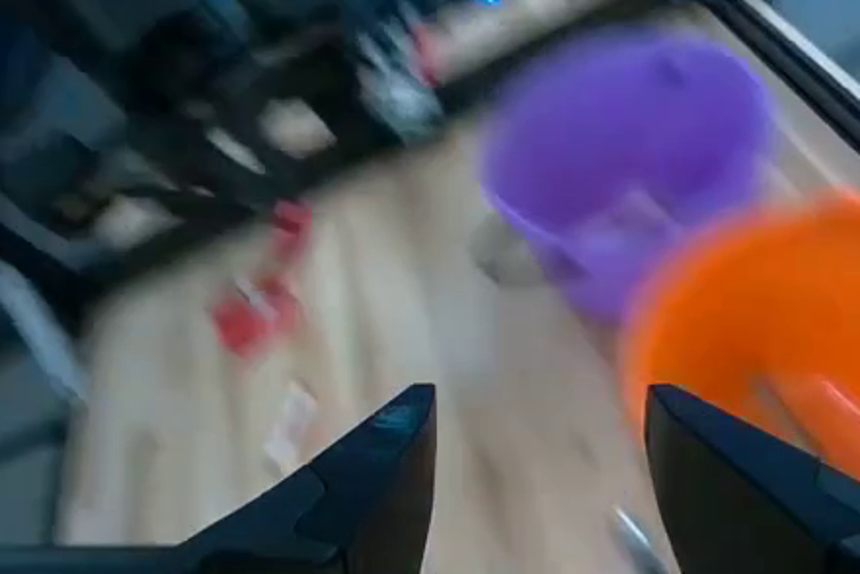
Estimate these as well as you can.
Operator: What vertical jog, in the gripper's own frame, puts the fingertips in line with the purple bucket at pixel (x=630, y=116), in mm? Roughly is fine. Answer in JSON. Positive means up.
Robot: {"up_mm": 25}
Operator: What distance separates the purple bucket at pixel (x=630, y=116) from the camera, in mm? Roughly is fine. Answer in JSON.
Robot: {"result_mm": 469}
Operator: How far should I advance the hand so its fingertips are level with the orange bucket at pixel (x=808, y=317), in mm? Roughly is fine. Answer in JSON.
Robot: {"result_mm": 231}
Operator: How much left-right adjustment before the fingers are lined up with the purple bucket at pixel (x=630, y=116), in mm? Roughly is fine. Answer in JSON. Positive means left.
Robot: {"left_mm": -89}
